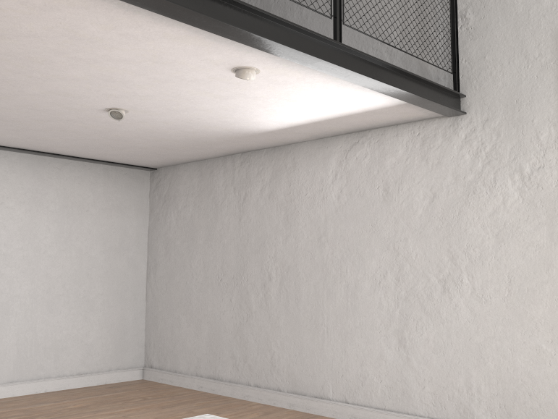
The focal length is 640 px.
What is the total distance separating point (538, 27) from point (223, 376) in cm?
436

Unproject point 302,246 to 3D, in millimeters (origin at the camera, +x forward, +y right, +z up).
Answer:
(5974, 215, -342)

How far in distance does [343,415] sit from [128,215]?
3.51m

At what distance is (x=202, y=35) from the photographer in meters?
3.34

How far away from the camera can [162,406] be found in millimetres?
5992

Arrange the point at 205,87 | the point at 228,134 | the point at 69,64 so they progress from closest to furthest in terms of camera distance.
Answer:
1. the point at 69,64
2. the point at 205,87
3. the point at 228,134

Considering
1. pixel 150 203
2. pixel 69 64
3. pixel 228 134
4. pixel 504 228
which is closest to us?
pixel 69 64

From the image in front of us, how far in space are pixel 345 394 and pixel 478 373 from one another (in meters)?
1.26

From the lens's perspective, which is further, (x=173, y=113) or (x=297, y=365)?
(x=297, y=365)

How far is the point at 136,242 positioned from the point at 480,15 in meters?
4.59

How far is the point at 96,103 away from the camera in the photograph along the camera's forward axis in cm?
472

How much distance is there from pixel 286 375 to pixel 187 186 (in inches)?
96.4

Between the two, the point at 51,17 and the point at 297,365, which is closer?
the point at 51,17

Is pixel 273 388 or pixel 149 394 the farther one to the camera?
pixel 149 394

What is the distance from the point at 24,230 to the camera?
660 centimetres

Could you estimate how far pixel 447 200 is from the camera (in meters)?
4.97

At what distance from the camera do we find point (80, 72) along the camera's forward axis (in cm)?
398

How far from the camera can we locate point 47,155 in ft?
22.3

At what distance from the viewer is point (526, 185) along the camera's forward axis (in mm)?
4545

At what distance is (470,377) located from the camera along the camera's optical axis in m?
4.74

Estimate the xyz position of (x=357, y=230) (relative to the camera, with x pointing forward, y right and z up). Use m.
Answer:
(5.54, 0.68, -0.18)

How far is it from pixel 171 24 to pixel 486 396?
11.1 ft

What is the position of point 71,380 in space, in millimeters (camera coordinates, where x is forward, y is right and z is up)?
(6854, -2201, -1808)
